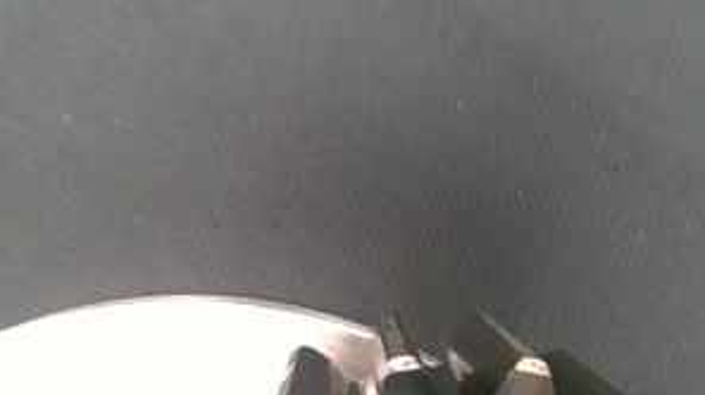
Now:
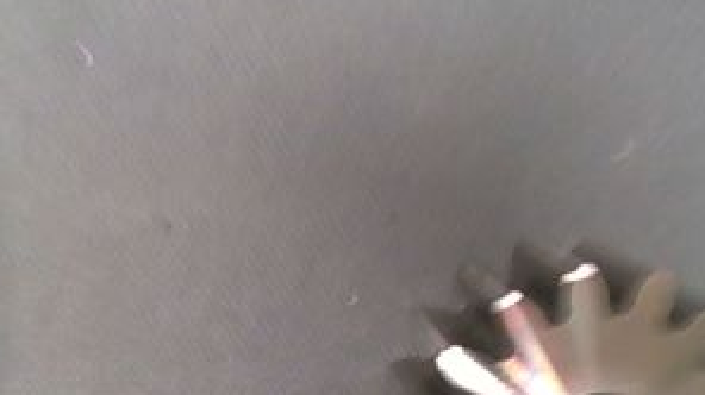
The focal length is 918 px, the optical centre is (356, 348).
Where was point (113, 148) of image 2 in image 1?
out of view
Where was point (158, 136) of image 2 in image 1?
out of view
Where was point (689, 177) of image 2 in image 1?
out of view
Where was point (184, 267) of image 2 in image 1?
out of view
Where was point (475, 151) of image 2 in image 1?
out of view
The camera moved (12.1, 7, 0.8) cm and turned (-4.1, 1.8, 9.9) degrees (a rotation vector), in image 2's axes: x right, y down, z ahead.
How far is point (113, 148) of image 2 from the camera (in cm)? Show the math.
In image 1: out of view, so can't triangulate
Depth by eye ≈ 14.2 cm
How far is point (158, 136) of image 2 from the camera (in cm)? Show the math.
In image 1: out of view, so can't triangulate
Depth by eye ≈ 14.2 cm
